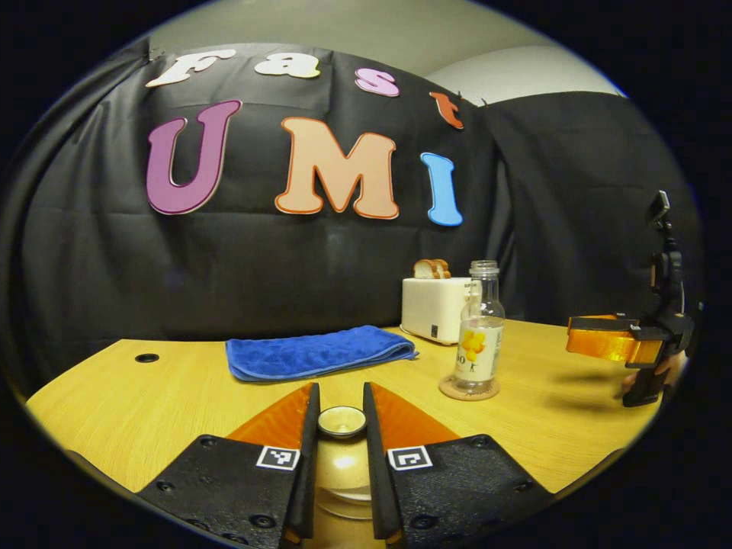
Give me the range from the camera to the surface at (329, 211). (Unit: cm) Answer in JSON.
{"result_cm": 57.4}
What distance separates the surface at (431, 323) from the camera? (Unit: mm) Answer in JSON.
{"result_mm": 522}
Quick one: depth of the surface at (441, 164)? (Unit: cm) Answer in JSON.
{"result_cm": 73.1}
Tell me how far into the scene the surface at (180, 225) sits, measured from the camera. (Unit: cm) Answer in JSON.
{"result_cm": 42.2}
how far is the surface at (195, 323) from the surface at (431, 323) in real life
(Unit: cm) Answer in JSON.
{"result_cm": 54.2}
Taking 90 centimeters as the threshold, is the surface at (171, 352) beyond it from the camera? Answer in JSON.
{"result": false}
